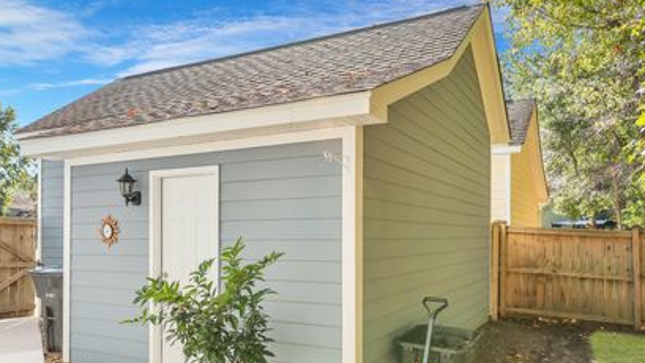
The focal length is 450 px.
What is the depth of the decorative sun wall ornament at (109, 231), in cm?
514.5
